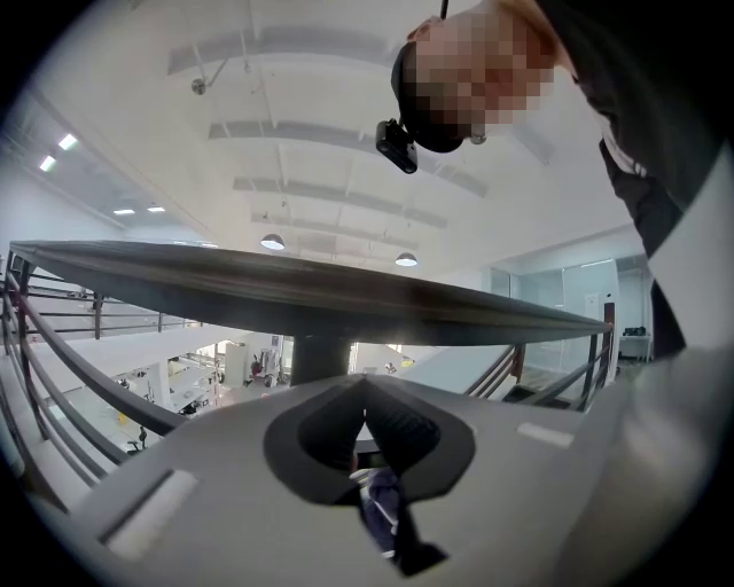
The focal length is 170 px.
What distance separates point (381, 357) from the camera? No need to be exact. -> 20 ft
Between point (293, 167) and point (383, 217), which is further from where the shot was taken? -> Point (383, 217)
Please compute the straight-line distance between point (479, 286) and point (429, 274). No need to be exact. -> 5 ft
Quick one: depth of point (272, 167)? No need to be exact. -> 8 ft
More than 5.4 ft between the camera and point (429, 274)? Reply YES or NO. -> YES
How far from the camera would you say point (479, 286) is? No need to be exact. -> 9 ft
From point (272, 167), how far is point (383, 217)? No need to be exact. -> 8 ft
